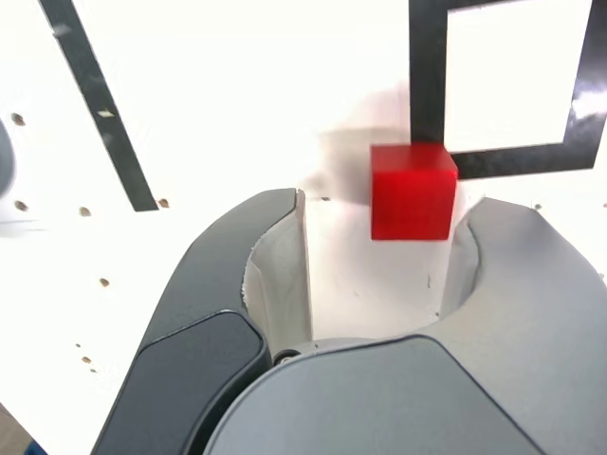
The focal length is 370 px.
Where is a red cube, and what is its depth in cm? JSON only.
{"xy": [413, 177], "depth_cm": 17.6}
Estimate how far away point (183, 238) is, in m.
0.27
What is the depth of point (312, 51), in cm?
19.2
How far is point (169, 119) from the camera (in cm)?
22.2
